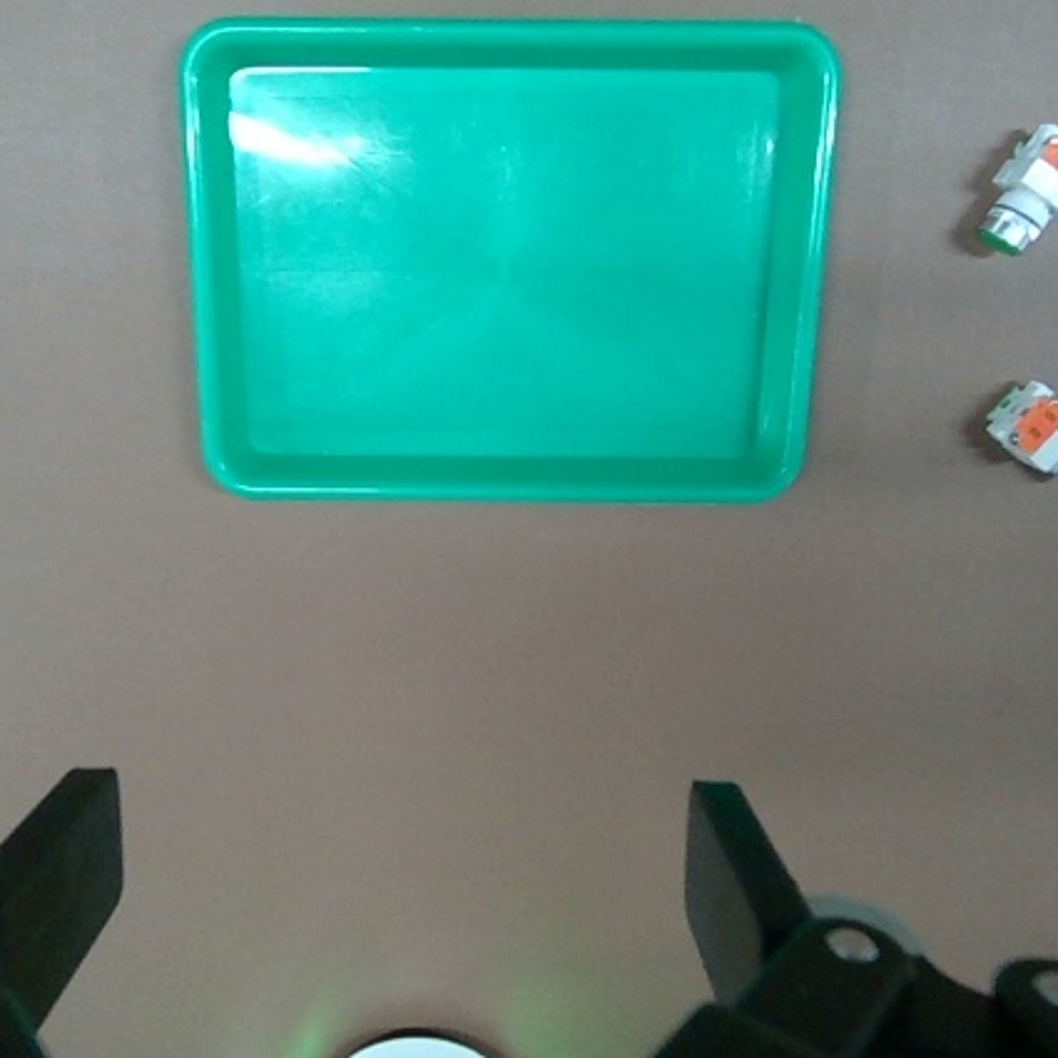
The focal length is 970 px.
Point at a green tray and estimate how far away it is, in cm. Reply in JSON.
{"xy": [511, 255], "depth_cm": 53.3}
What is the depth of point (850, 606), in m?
0.59
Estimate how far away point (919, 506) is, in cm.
57.4
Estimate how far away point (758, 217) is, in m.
0.53
